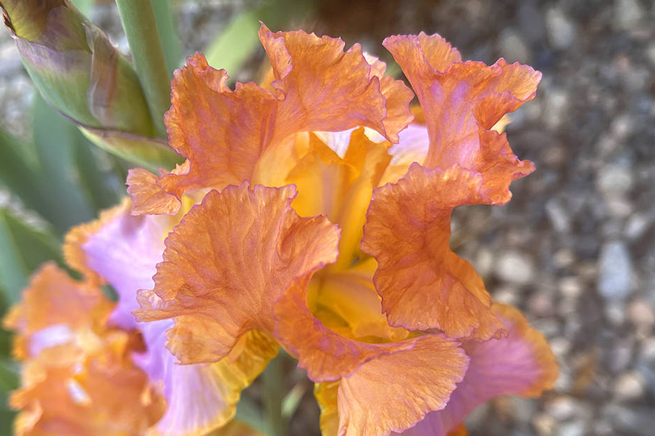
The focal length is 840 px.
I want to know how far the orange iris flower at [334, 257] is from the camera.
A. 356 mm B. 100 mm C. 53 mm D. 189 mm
D
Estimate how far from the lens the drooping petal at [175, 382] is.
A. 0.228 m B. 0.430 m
A
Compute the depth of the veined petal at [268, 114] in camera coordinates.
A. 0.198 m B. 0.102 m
A
